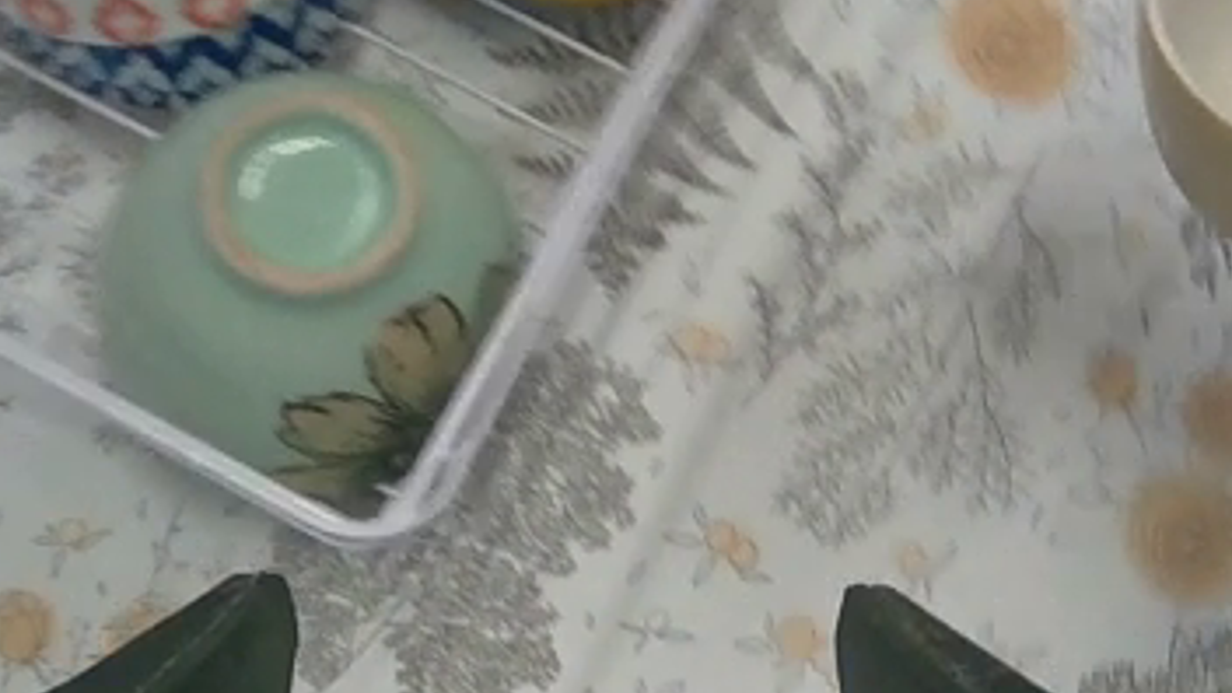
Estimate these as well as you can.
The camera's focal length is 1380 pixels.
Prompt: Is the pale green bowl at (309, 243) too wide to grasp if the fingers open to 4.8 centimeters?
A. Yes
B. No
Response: A

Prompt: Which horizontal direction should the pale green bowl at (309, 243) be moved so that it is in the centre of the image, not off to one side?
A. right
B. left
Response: A

